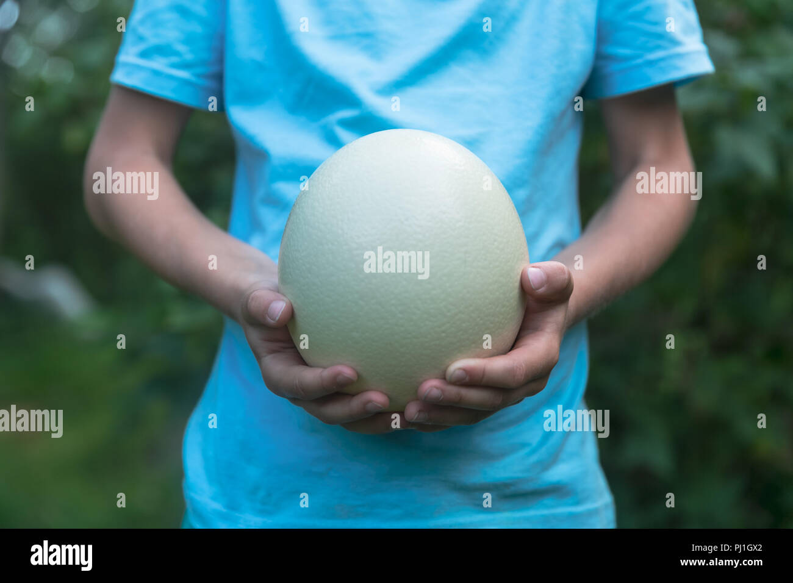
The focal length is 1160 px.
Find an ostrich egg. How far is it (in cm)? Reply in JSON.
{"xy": [402, 263], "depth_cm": 61.8}
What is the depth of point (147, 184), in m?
0.738
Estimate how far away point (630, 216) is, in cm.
73.7
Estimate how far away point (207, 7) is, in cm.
71.8
